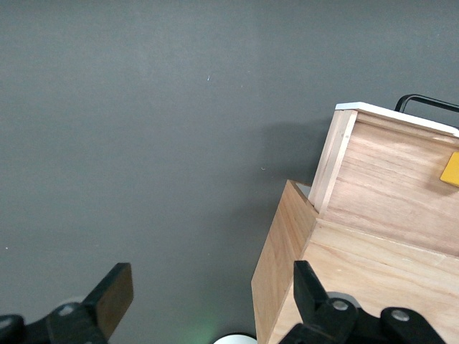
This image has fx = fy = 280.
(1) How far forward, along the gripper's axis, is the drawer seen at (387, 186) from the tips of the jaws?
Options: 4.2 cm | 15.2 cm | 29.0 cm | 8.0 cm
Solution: 29.0 cm
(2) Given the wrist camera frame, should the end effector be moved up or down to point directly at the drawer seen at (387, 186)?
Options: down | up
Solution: up
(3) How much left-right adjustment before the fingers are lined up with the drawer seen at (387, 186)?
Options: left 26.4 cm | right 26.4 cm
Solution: right 26.4 cm
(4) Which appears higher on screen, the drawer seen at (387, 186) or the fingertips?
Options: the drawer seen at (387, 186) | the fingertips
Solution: the drawer seen at (387, 186)
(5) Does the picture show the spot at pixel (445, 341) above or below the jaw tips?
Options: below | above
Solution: below
